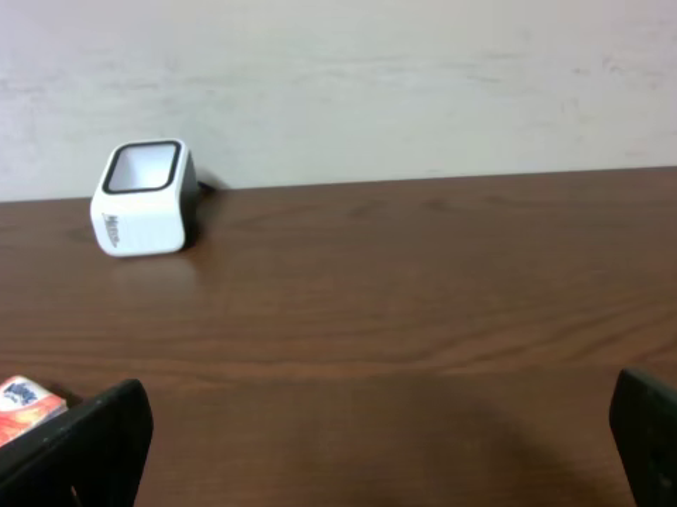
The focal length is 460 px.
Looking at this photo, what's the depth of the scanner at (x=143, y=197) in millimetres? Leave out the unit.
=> 459
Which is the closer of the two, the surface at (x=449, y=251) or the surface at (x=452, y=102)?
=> surface at (x=449, y=251)
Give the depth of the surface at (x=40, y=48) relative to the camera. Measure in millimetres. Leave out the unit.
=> 538
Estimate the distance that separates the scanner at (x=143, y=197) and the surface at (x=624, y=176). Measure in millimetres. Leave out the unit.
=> 580
